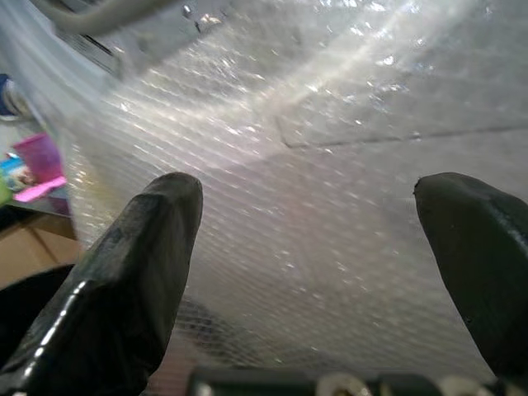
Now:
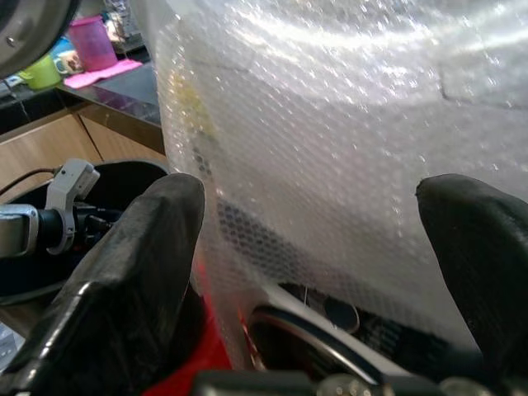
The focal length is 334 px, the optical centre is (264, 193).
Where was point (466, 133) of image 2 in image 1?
[314, 175]
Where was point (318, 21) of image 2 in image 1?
[172, 99]
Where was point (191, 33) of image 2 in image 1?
[81, 131]
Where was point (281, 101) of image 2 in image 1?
hidden
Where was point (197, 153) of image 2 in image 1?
hidden
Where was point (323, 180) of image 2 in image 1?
[221, 248]
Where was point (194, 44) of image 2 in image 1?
[87, 140]
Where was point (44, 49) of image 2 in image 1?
out of view
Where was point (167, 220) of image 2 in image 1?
on the gripper
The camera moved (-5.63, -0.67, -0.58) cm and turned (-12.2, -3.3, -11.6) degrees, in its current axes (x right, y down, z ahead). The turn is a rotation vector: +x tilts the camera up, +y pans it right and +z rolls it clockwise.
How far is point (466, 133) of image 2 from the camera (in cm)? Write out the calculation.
Same point in image 1: (314, 175)
Lens distortion: small
Without the rotation = (314, 175) rotated by (12.2, 3.3, 11.6) degrees = (346, 115)
Parallax in x = 346 - 466 = -120 px
Pixels from centre = 346 - 264 = 82 px
Depth = (focal length · move right - pixels from centre · move ahead) / parallax = (334 · (-5.63) - 82 · (-0.58)) / (-120) = (-1880.42 - (-47.56)) / (-120) = -1832.86 / (-120) = 15.3 cm
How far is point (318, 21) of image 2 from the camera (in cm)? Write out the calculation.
Same point in image 1: (172, 99)
Lens distortion: small
Without the rotation = (172, 99) rotated by (12.2, 3.3, 11.6) degrees = (215, 2)
Parallax in x = 215 - 318 = -103 px
Pixels from centre = 215 - 264 = -49 px
Depth = (focal length · move right - pixels from centre · move ahead) / parallax = (334 · (-5.63) - (-49) · (-0.58)) / (-103) = (-1880.42 - 28.42) / (-103) = -1908.84 / (-103) = 18.5 cm
